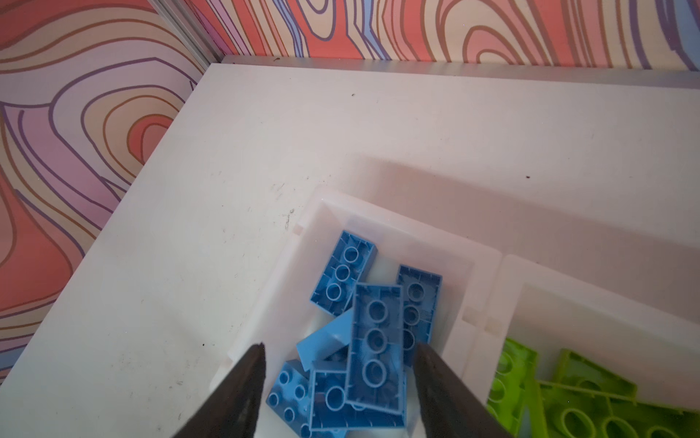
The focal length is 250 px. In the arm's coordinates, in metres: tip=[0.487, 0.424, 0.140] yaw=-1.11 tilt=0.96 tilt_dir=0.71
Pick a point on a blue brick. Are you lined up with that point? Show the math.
Blue brick: pixel (376, 341)
Spot straight below the gripper: (368, 352)
Offset right in the picture ≈ 0.005 m
Offset up in the picture ≈ 0.005 m
Picture right, in the arm's axes = (cos(yaw), sin(yaw)) = (cos(-1.11), sin(-1.11)) = (0.445, -0.896)
Picture up, in the arm's axes = (-sin(yaw), cos(yaw)) = (0.896, 0.445)
Move = offset right * picture right + offset up * picture up = 0.005 * (0.445, -0.896) + 0.005 * (0.896, 0.445) = (0.007, -0.002) m
Goal = tip + move = (0.487, 0.424) + (0.007, -0.002) = (0.494, 0.422) m
Length of the move = sqrt(0.007^2 + (-0.002)^2) = 0.007 m
Lined up (within 0.02 m)? 0.007 < 0.02, so yes
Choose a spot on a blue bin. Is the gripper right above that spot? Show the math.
Blue bin: pixel (329, 212)
Spot straight below the gripper: (368, 352)
Offset right in the picture ≈ -0.023 m
Offset up in the picture ≈ 0.088 m
Picture right, in the arm's axes = (cos(yaw), sin(yaw)) = (cos(-1.11), sin(-1.11)) = (0.445, -0.896)
Picture up, in the arm's axes = (-sin(yaw), cos(yaw)) = (0.896, 0.445)
Move = offset right * picture right + offset up * picture up = -0.023 * (0.445, -0.896) + 0.088 * (0.896, 0.445) = (0.069, 0.060) m
Goal = tip + move = (0.487, 0.424) + (0.069, 0.060) = (0.556, 0.484) m
Length of the move = sqrt(0.069^2 + 0.060^2) = 0.091 m
Lined up (within 0.02 m)? 0.091 >= 0.02, so no
